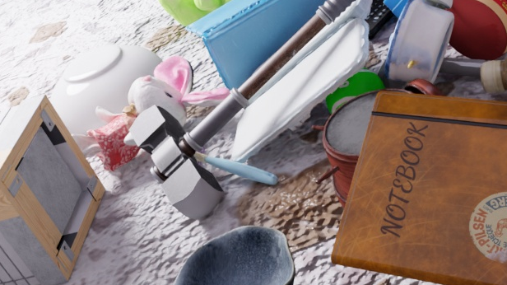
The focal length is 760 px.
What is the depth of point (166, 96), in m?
0.881
